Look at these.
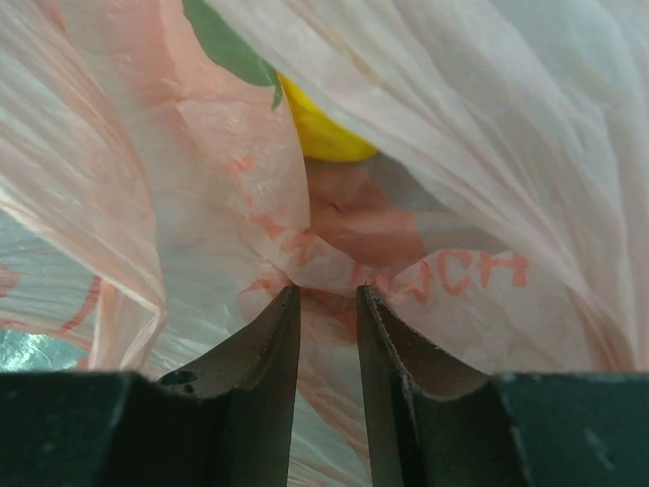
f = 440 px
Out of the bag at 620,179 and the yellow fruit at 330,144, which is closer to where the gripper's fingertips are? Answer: The yellow fruit.
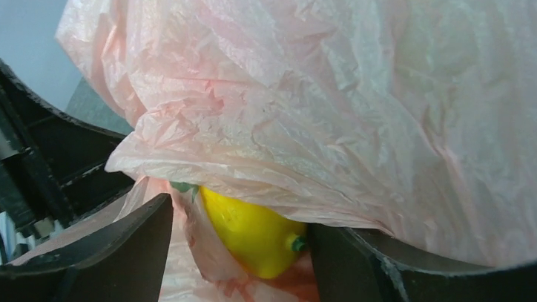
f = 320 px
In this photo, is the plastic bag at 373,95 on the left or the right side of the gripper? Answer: Right.
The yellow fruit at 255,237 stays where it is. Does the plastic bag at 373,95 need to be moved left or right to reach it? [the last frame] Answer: Left.
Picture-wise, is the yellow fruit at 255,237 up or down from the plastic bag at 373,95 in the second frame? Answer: Down.
